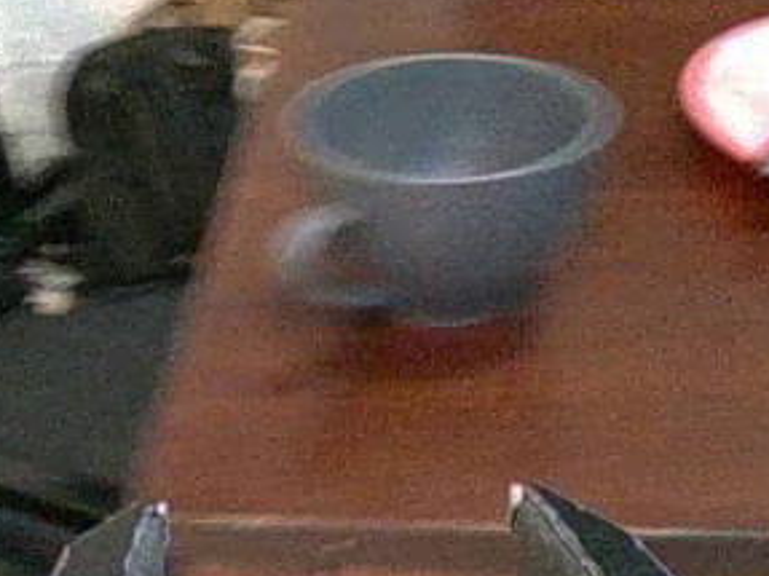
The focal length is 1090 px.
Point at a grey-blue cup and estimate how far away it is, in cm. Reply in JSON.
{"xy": [427, 245], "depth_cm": 34.0}
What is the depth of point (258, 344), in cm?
37.6
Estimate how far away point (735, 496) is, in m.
0.306
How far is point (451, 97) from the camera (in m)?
0.390
